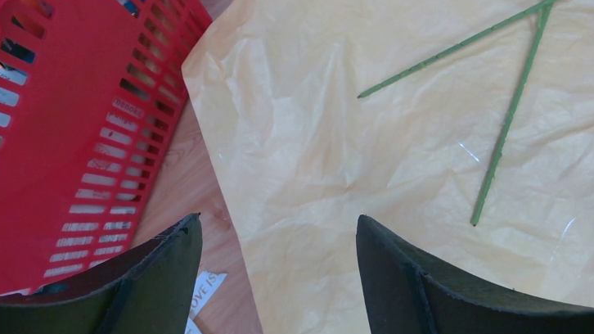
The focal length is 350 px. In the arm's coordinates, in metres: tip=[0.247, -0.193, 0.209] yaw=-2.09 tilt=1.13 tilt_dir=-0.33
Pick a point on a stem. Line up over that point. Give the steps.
Stem: pixel (543, 16)
Spot straight below the gripper: (355, 239)
Gap right in the picture ≈ 0.168 m
Gap up in the picture ≈ 0.186 m
Picture right, in the arm's axes = (cos(yaw), sin(yaw)) = (cos(-2.09), sin(-2.09)) = (-0.496, -0.868)
Picture up, in the arm's axes = (-sin(yaw), cos(yaw)) = (0.868, -0.496)
Move = gap right × picture right + gap up × picture up = 0.168 × (-0.496, -0.868) + 0.186 × (0.868, -0.496) = (0.078, -0.238) m
Goal = tip + move = (0.247, -0.193) + (0.078, -0.238) = (0.325, -0.431) m
Distance to move = √(0.078² + (-0.238)²) = 0.250 m
Lined up already (within 0.02 m)? 0.250 ≥ 0.02, so no
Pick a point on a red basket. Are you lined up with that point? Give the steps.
Red basket: pixel (49, 138)
Spot straight below the gripper: (355, 239)
Gap right in the picture ≈ -0.204 m
Gap up in the picture ≈ 0.071 m
Picture right, in the arm's axes = (cos(yaw), sin(yaw)) = (cos(-2.09), sin(-2.09)) = (-0.496, -0.868)
Picture up, in the arm's axes = (-sin(yaw), cos(yaw)) = (0.868, -0.496)
Move = gap right × picture right + gap up × picture up = -0.204 × (-0.496, -0.868) + 0.071 × (0.868, -0.496) = (0.163, 0.142) m
Goal = tip + move = (0.247, -0.193) + (0.163, 0.142) = (0.410, -0.051) m
Distance to move = √(0.163² + 0.142²) = 0.216 m
Lined up (within 0.02 m)? 0.216 ≥ 0.02, so no
